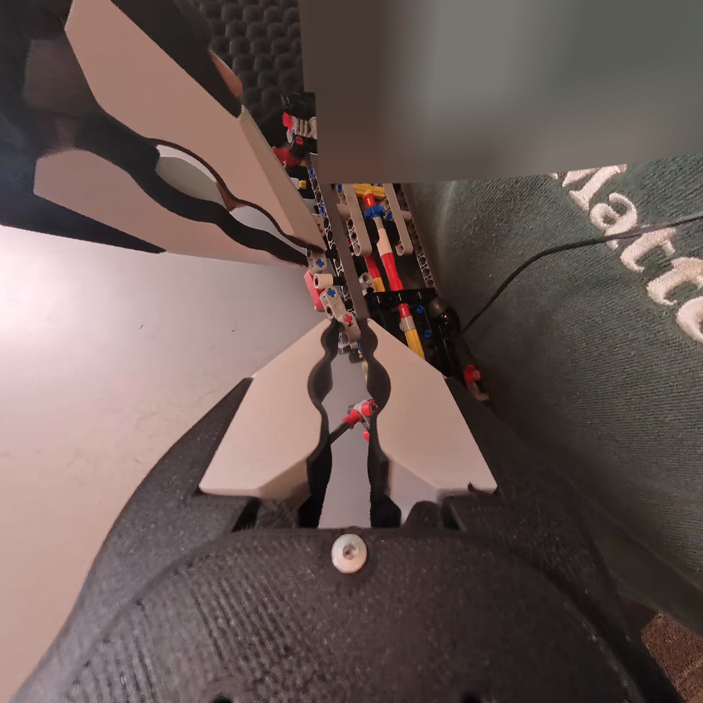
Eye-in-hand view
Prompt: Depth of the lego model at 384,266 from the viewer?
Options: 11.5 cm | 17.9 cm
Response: 17.9 cm

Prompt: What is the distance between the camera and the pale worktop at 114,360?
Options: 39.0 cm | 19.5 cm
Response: 19.5 cm

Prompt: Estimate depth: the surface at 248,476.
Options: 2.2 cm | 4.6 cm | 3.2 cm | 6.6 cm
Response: 6.6 cm

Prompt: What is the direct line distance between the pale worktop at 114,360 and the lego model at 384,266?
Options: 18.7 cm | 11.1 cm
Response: 18.7 cm

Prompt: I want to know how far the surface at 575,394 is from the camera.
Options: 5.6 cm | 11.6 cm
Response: 11.6 cm

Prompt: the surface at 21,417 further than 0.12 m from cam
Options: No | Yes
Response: Yes

